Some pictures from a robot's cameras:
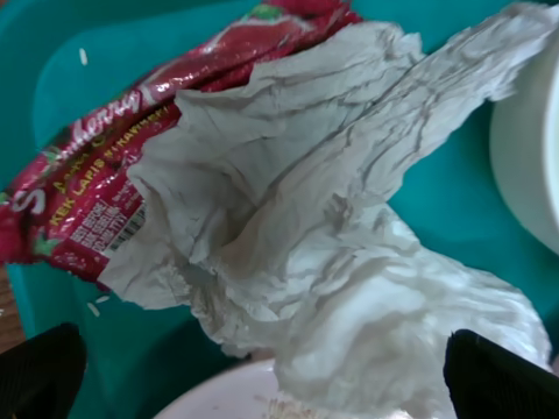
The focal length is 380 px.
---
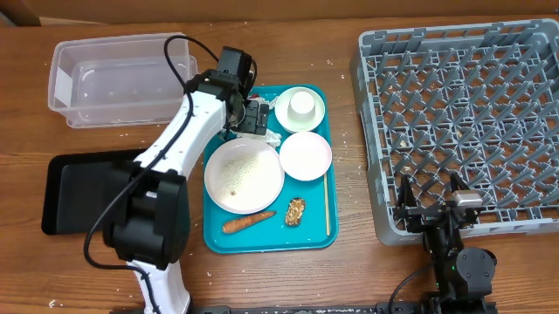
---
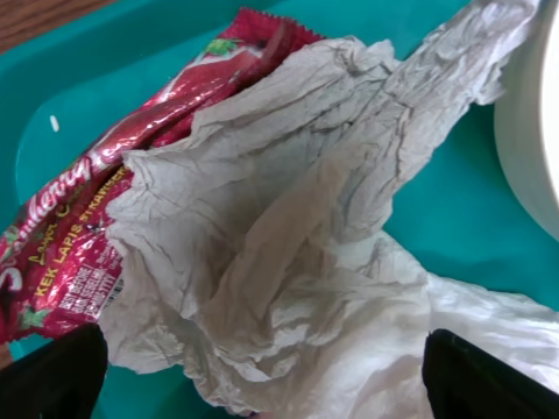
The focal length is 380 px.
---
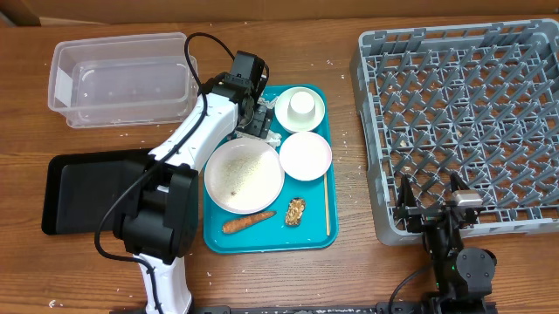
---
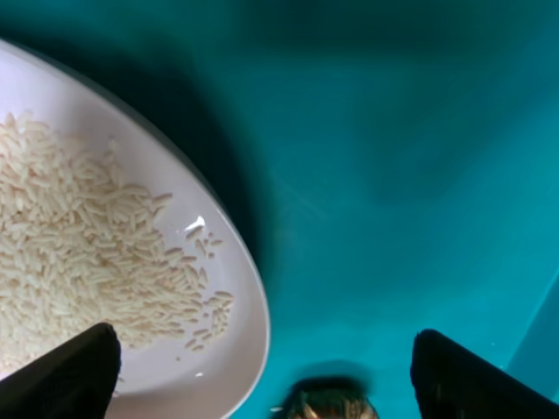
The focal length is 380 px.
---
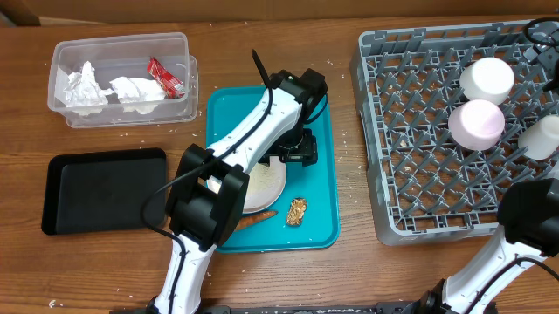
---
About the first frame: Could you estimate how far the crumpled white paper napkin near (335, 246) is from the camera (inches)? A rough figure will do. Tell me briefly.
5 inches.
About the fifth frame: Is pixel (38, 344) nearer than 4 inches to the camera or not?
No
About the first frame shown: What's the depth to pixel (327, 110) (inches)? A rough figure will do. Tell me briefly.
5 inches.
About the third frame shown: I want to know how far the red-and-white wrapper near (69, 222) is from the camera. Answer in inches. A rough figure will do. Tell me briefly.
5 inches or so.
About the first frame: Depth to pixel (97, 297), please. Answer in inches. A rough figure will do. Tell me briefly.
Close to 6 inches.
